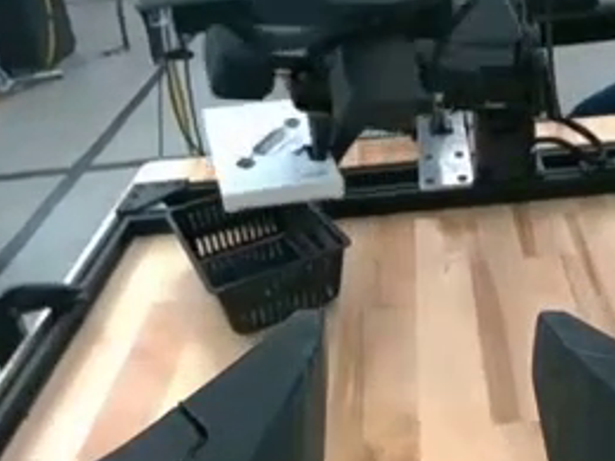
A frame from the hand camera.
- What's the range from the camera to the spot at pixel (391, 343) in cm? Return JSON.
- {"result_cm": 50.2}
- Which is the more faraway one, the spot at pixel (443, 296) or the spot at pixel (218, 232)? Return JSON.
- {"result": "spot at pixel (218, 232)"}
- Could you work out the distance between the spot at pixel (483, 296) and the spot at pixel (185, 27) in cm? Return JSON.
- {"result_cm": 57.2}
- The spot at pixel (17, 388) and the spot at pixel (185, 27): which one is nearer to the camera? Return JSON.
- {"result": "spot at pixel (17, 388)"}
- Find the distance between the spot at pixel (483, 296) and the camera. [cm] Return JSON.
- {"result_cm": 52.8}
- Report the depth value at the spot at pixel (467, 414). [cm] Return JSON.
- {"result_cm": 43.5}
